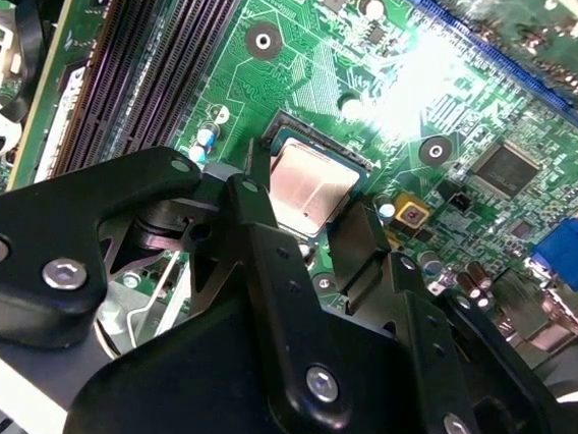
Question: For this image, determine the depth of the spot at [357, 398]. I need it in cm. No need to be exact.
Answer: 7

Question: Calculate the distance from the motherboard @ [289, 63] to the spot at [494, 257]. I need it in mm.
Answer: 122

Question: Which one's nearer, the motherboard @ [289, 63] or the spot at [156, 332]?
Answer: motherboard @ [289, 63]

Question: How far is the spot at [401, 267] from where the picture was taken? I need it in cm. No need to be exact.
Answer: 12

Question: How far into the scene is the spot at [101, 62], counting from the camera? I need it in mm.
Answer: 128

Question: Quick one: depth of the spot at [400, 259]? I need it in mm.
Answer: 124

